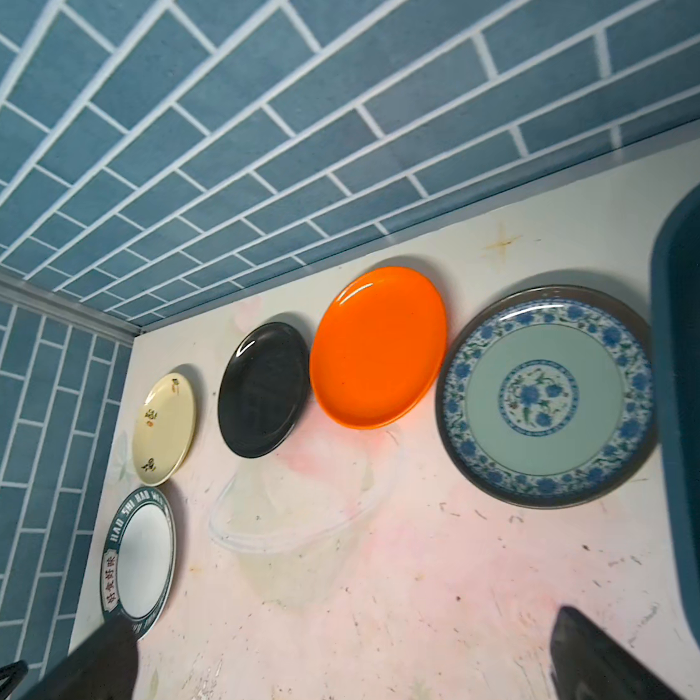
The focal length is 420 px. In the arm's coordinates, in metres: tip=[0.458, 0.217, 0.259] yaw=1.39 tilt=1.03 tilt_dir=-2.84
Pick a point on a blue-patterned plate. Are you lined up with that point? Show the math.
Blue-patterned plate: pixel (544, 396)
Going straight down, the gripper lands at: (564, 596)
Offset right in the image ≈ 0.014 m, after correcting for the viewing angle (in raw pixels, the point is left of the landing spot)
Offset up in the image ≈ 0.124 m
Image right, in the arm's axes = (cos(yaw), sin(yaw)) = (cos(1.39), sin(1.39)) = (0.180, 0.984)
Image up, in the arm's axes = (-sin(yaw), cos(yaw)) = (-0.984, 0.180)
Move = offset right * image right + offset up * image up = 0.014 * (0.180, 0.984) + 0.124 * (-0.984, 0.180) = (-0.119, 0.036) m
New position = tip + move = (0.458, 0.217) + (-0.119, 0.036) = (0.339, 0.253) m
Distance to move = sqrt((-0.119)^2 + 0.036^2) = 0.124 m
Lined up (within 0.02 m)? 0.124 >= 0.02, so no
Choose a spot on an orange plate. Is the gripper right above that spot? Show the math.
Orange plate: pixel (378, 352)
Going straight down, the gripper lands at: (564, 596)
Offset right in the image ≈ -0.121 m
Offset up in the image ≈ 0.200 m
Image right, in the arm's axes = (cos(yaw), sin(yaw)) = (cos(1.39), sin(1.39)) = (0.180, 0.984)
Image up, in the arm's axes = (-sin(yaw), cos(yaw)) = (-0.984, 0.180)
Move = offset right * image right + offset up * image up = -0.121 * (0.180, 0.984) + 0.200 * (-0.984, 0.180) = (-0.219, -0.083) m
New position = tip + move = (0.458, 0.217) + (-0.219, -0.083) = (0.239, 0.134) m
Distance to move = sqrt((-0.219)^2 + (-0.083)^2) = 0.234 m
Lined up (within 0.02 m)? 0.234 >= 0.02, so no
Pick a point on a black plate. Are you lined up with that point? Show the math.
Black plate: pixel (266, 378)
Going straight down, the gripper lands at: (564, 596)
Offset right in the image ≈ -0.272 m
Offset up in the image ≈ 0.214 m
Image right, in the arm's axes = (cos(yaw), sin(yaw)) = (cos(1.39), sin(1.39)) = (0.180, 0.984)
Image up, in the arm's axes = (-sin(yaw), cos(yaw)) = (-0.984, 0.180)
Move = offset right * image right + offset up * image up = -0.272 * (0.180, 0.984) + 0.214 * (-0.984, 0.180) = (-0.260, -0.229) m
New position = tip + move = (0.458, 0.217) + (-0.260, -0.229) = (0.198, -0.012) m
Distance to move = sqrt((-0.260)^2 + (-0.229)^2) = 0.346 m
Lined up (within 0.02 m)? 0.346 >= 0.02, so no
